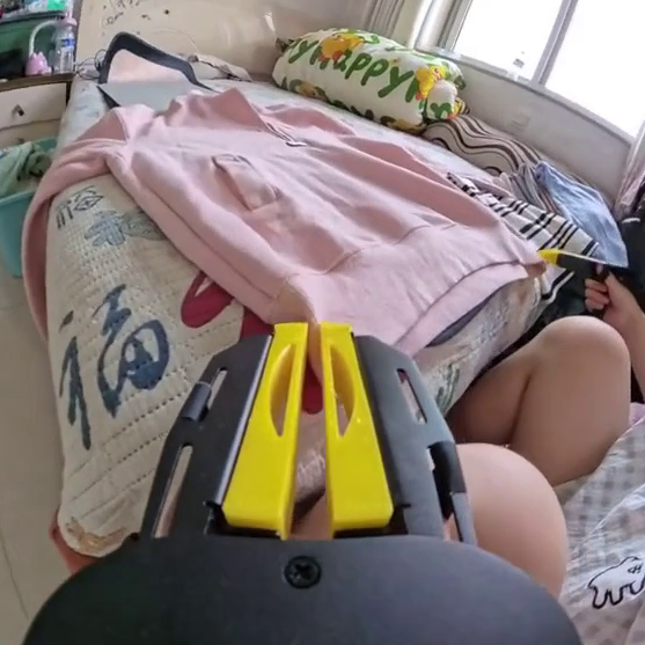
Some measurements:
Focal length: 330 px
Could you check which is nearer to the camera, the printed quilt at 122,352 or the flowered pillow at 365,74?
the printed quilt

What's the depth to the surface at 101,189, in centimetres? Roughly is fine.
33cm

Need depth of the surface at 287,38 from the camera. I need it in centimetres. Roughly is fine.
188cm

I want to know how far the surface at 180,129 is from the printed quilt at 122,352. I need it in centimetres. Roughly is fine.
50cm

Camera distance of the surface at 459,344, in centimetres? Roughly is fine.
35cm

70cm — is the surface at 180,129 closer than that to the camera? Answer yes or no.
yes

